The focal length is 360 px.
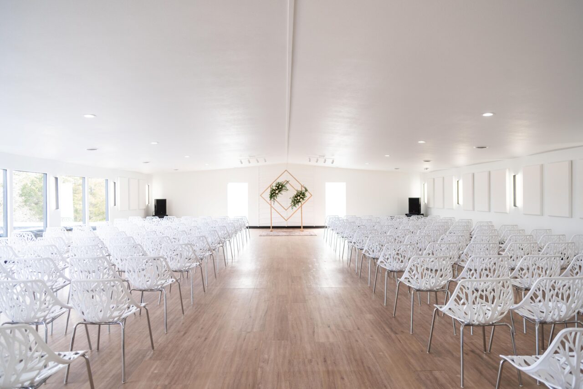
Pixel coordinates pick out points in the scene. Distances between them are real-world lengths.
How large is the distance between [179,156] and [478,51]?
35.0ft

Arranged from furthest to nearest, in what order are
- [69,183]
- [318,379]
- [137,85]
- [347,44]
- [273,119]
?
1. [69,183]
2. [273,119]
3. [137,85]
4. [347,44]
5. [318,379]

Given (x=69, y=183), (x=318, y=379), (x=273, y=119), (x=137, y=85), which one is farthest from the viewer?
(x=69, y=183)

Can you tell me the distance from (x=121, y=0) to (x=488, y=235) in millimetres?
6809

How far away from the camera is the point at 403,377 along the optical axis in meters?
3.13

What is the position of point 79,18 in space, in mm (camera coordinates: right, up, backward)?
(-1681, 1392, -2867)

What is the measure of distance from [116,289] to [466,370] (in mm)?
3192

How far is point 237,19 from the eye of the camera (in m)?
3.23

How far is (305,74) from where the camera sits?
4.76 meters

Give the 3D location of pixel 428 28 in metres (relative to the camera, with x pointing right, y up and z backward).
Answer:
(1.17, 1.42, -3.09)

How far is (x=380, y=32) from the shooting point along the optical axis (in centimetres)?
327

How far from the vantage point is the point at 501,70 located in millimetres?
3938

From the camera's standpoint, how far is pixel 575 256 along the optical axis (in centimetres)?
402

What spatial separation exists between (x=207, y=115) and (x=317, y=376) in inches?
201

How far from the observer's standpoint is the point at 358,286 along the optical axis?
252 inches

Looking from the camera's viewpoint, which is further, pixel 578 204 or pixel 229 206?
pixel 229 206

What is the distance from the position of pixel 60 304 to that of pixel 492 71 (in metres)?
4.89

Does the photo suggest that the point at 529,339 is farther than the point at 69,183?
No

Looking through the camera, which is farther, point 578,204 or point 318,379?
point 578,204

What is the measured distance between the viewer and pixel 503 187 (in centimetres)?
1194

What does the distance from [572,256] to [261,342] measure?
4900 mm

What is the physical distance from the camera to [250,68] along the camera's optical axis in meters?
4.57

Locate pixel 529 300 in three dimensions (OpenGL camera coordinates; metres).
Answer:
(2.10, -0.94, -3.19)
